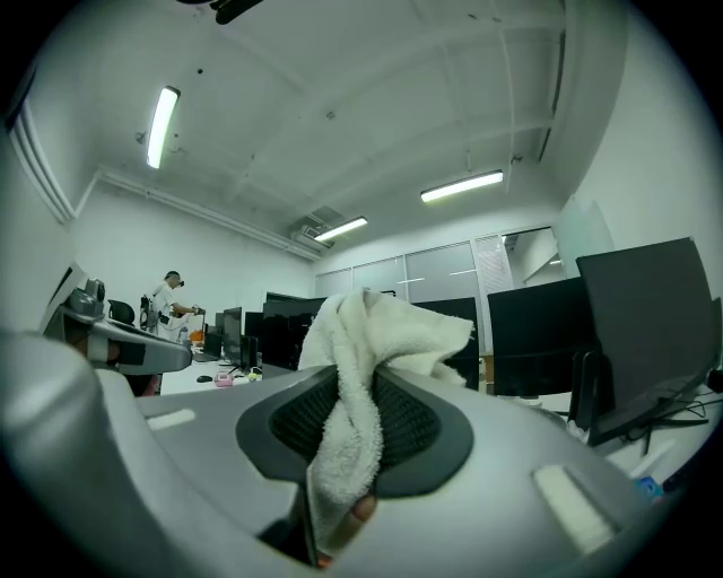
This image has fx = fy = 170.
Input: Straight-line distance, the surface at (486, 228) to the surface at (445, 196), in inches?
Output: 27.8 in.
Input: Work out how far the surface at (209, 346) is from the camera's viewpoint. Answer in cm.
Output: 109.7 cm.
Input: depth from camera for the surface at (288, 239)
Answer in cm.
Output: 267.7 cm.
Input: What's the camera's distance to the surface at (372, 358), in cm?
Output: 10.7 cm.
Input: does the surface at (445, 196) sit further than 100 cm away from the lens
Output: Yes.
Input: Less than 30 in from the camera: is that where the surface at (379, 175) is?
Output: No.
